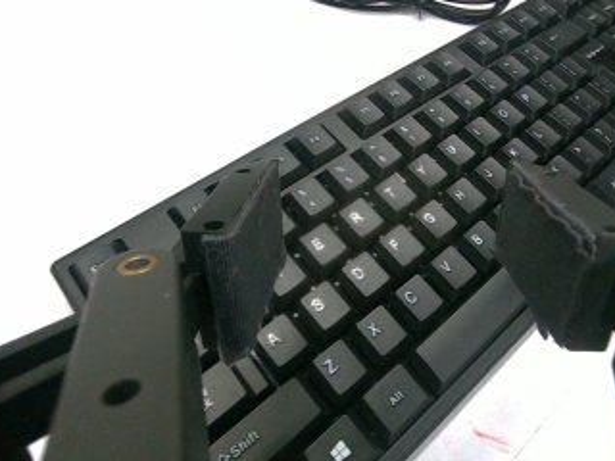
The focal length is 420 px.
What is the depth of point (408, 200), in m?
0.170
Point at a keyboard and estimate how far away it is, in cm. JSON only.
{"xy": [579, 89], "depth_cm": 22.1}
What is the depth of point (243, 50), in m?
0.234
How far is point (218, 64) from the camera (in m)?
0.226
